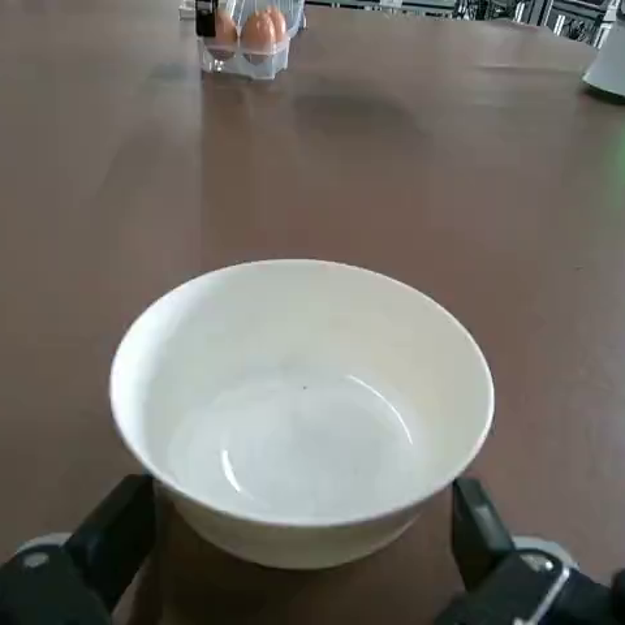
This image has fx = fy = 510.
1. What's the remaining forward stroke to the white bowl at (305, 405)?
Something like 2.0 in.
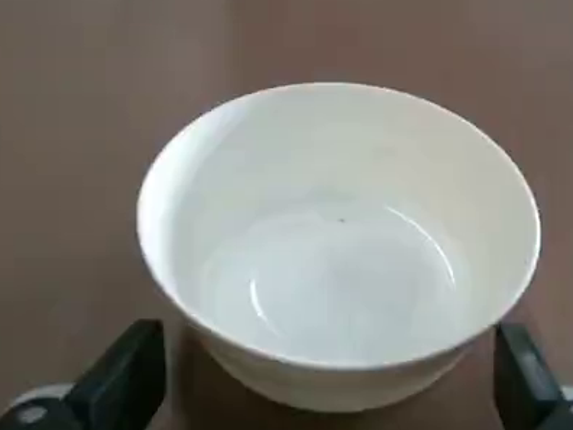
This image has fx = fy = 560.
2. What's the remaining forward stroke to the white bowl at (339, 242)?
Something like 2.3 in.
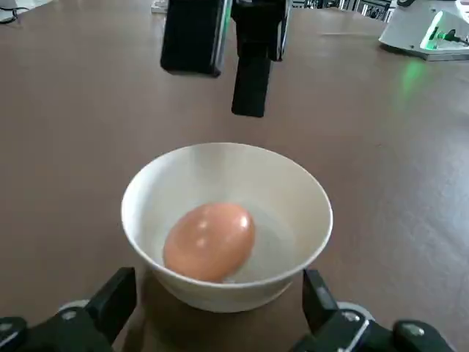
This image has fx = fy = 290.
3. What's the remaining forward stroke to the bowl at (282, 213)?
Something like 2.0 in.
